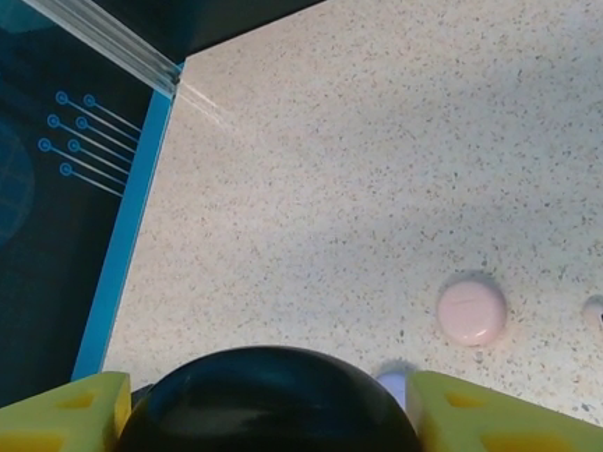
width of the pink case at (472, 310) in scene ... 1.9 in
distance camera to the pink earbud at (602, 322) ... 13.5 in
distance the pink earbud at (602, 322) to the pink case at (472, 310) ... 3.2 in
